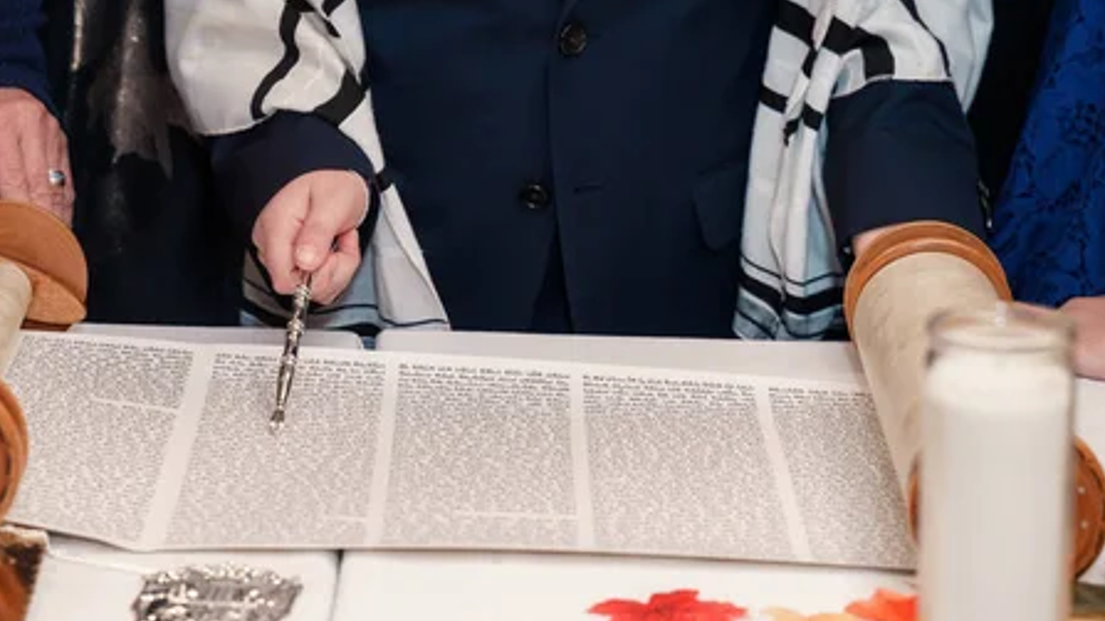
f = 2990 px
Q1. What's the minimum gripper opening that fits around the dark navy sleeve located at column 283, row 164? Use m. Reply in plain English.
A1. About 0.12 m, judging by the image.

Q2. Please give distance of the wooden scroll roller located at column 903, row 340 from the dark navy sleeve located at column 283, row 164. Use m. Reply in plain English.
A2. 0.59 m or so.

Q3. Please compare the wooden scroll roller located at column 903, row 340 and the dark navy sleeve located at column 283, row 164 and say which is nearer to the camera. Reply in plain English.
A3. The wooden scroll roller is nearer the lens.

